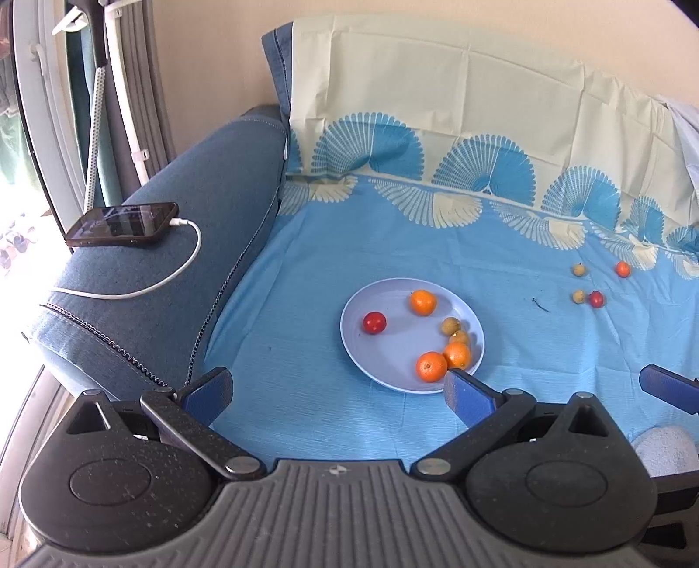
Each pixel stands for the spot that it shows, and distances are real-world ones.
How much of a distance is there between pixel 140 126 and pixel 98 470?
0.99 metres

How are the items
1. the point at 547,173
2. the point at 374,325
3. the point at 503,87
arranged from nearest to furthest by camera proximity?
the point at 374,325 < the point at 503,87 < the point at 547,173

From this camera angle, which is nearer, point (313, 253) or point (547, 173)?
point (313, 253)

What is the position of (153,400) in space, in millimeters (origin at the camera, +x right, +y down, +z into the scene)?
(-56, 32, 82)

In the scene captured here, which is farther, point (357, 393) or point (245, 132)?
point (245, 132)

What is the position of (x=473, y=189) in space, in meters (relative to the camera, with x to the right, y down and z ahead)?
(0.311, -0.242, 0.693)

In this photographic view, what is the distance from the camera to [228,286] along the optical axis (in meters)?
0.45

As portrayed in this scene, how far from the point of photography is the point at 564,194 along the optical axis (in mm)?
651

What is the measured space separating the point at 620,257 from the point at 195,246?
0.88m

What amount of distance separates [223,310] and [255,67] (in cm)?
72.6

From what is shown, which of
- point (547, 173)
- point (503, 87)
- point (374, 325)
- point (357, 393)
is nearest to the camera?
point (357, 393)

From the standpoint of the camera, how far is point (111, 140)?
616 mm

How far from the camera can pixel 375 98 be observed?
606 mm

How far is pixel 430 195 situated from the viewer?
2.144ft

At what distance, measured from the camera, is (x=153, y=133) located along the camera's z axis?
2.572 ft

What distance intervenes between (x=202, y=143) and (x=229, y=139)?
2.20 inches

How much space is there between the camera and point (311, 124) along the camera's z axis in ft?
2.07

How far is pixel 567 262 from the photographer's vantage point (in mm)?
552

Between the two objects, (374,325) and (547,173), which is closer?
(374,325)

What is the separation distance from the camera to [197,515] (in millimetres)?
43

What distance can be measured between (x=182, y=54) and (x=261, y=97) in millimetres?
304

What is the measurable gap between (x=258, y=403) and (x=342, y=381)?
102mm

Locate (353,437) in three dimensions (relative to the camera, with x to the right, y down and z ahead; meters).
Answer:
(0.013, 0.156, 0.327)
